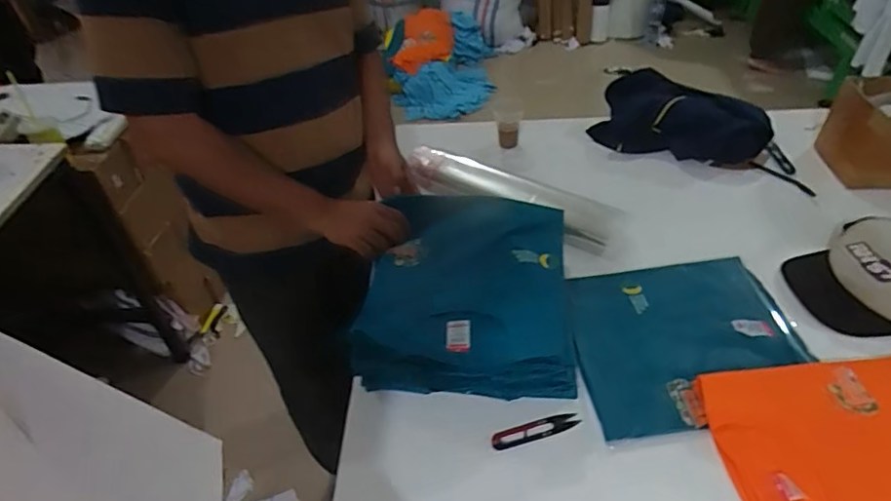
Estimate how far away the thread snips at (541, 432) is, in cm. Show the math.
Edges: (491, 445), (580, 419)
Actual size ≈ 11.9 cm
Apparent size = √((580 − 491)² + (445 − 419)²) = 93 px
Focal length ≈ 540 px
Depth = focal length × actual size ÷ apparent size = 540 × 11.9 ÷ 93 = 69.1 cm
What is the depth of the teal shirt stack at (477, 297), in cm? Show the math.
Edges: (349, 336), (572, 336)
Actual size ≈ 33.1 cm
Apparent size = 572 − 349 = 223 px
Depth = focal length × actual size ÷ apparent size = 540 × 33.1 ÷ 223 = 80.2 cm
